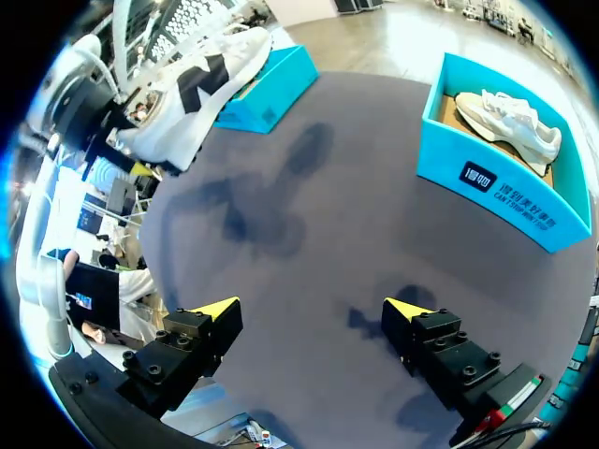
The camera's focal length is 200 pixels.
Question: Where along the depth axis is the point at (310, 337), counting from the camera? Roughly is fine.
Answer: Measured from the camera, the point at (310, 337) is 31 cm away.

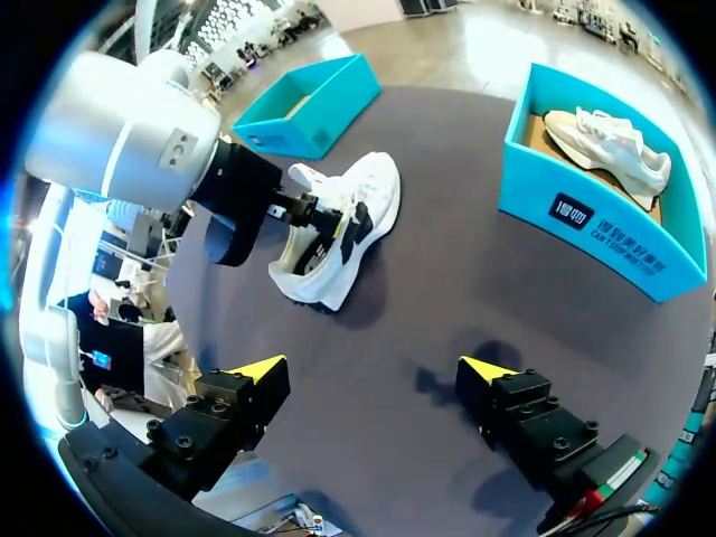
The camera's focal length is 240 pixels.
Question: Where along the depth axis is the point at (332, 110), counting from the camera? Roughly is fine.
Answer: Measured from the camera, the point at (332, 110) is 45 cm away.

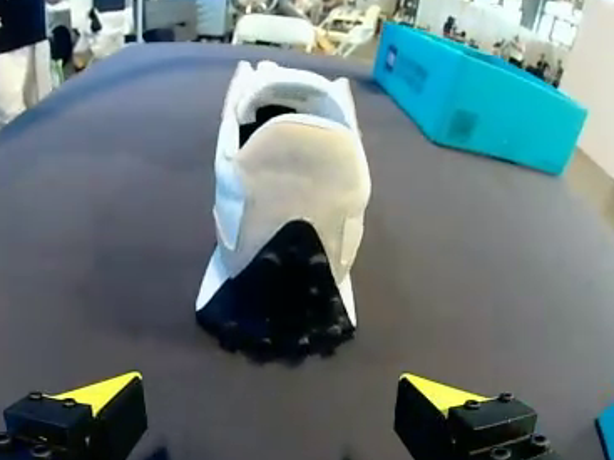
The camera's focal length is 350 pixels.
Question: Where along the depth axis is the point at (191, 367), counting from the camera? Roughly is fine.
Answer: Measured from the camera, the point at (191, 367) is 17 cm away.

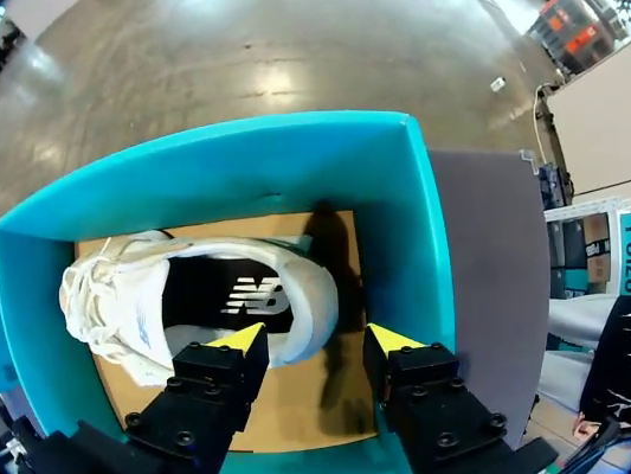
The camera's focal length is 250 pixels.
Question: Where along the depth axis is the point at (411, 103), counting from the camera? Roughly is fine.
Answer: Measured from the camera, the point at (411, 103) is 113 cm away.

